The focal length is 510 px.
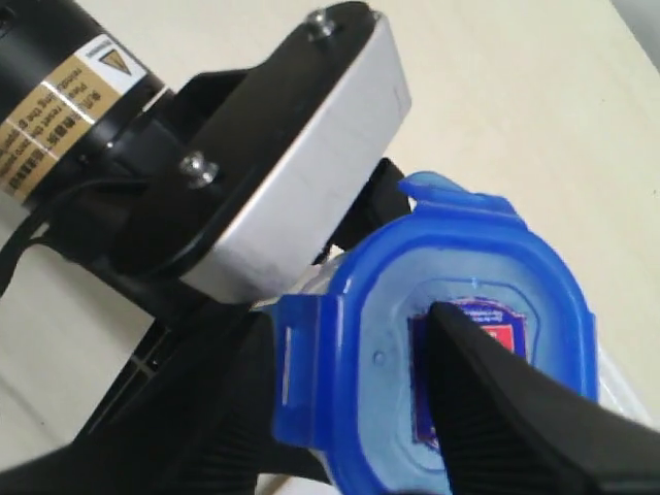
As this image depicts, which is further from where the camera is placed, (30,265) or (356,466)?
(30,265)

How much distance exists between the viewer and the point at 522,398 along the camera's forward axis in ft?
0.246

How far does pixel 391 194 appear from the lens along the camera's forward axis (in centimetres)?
15.0

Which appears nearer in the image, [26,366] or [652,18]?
[26,366]

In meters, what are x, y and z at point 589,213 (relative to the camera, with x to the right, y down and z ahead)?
(0.209, -0.008, 0.411)

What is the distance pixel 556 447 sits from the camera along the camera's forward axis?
6.0 cm

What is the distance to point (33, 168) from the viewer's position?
128 mm

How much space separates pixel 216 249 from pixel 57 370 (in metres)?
0.218

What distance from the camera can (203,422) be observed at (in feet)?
0.226

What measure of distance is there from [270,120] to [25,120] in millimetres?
67

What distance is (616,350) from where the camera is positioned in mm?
401

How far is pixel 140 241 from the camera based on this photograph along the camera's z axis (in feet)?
0.320

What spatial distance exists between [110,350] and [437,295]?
20.7cm

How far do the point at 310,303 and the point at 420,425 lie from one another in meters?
0.039

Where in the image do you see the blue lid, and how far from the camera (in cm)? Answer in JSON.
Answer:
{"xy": [382, 340], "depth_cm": 11.8}

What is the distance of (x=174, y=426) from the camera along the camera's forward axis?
68 mm

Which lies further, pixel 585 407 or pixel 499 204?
pixel 499 204

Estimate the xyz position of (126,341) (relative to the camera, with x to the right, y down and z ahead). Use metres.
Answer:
(-0.108, 0.063, 0.274)
